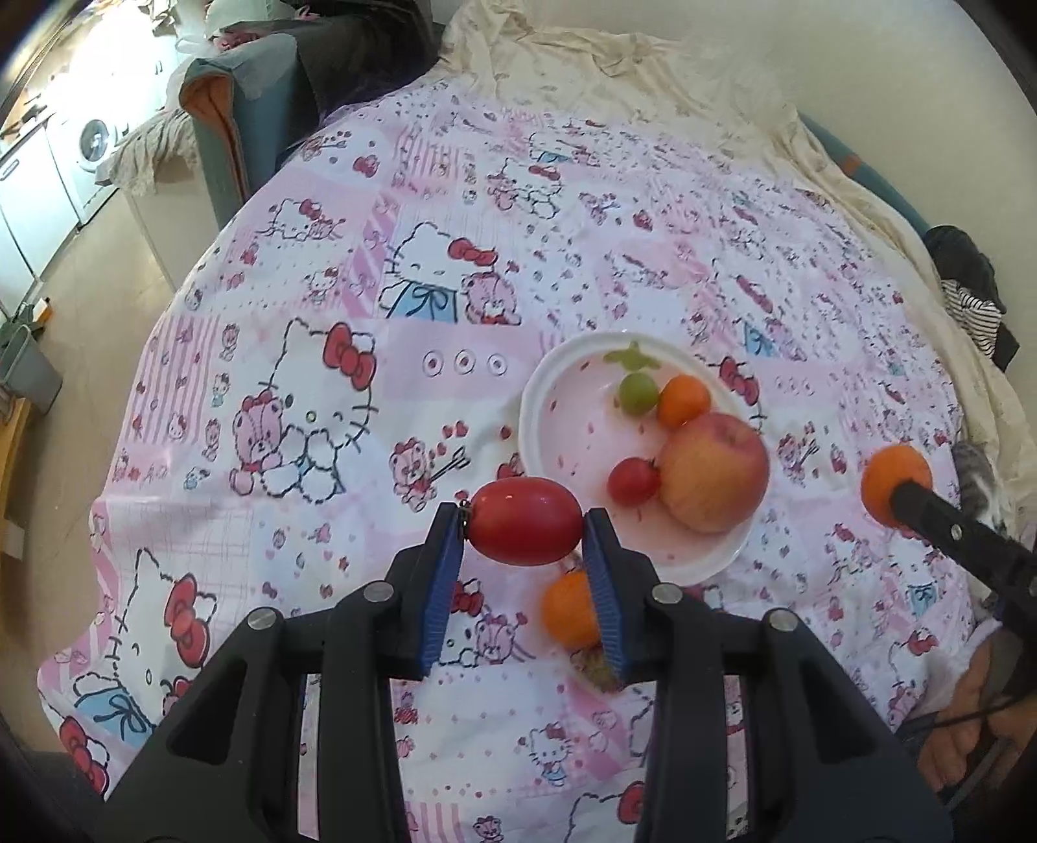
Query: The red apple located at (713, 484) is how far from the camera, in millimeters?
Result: 219mm
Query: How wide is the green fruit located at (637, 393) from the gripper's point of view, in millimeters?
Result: 33mm
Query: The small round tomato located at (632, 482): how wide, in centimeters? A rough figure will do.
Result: 4cm
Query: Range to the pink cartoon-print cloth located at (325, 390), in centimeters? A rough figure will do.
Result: 24cm
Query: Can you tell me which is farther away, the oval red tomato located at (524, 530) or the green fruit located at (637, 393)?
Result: the green fruit
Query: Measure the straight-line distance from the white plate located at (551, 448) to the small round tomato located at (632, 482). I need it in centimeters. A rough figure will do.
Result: 6cm
